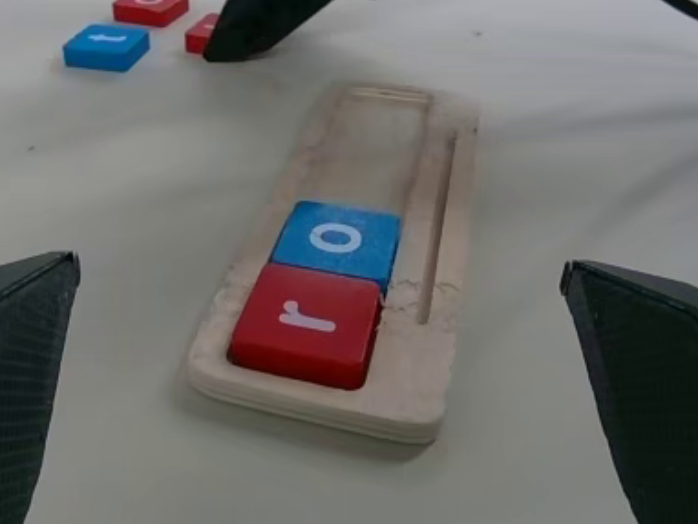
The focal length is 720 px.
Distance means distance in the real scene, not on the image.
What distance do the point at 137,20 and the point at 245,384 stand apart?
0.249 meters

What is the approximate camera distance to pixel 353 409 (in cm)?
15.7

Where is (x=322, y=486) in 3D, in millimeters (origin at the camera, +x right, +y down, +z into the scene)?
(-6, 46, 150)

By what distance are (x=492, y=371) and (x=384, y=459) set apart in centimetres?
3.9

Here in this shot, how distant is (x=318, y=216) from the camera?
0.670ft

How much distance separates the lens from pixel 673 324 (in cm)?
8.1

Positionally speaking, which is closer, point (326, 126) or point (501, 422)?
point (501, 422)

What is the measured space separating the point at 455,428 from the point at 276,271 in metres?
0.058

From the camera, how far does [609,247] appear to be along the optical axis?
223mm

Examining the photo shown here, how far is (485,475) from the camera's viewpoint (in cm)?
15.5

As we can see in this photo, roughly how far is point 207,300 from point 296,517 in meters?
0.070

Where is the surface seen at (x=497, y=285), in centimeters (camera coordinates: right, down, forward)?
(4.1, 0.7, 20.6)

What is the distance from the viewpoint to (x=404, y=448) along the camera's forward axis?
0.523 ft

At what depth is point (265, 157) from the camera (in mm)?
253

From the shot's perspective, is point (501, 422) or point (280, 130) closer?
point (501, 422)

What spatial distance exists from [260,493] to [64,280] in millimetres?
73

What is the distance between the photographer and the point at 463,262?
200mm

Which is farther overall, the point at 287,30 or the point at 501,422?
the point at 287,30

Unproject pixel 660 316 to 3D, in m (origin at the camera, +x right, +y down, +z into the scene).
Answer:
(0.034, 0.006, 0.083)

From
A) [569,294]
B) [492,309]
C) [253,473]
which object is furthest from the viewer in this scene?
[492,309]

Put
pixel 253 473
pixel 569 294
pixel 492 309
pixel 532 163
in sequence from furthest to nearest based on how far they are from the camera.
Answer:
1. pixel 532 163
2. pixel 492 309
3. pixel 253 473
4. pixel 569 294

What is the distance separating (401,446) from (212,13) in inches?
10.04

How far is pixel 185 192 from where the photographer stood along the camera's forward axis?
231mm
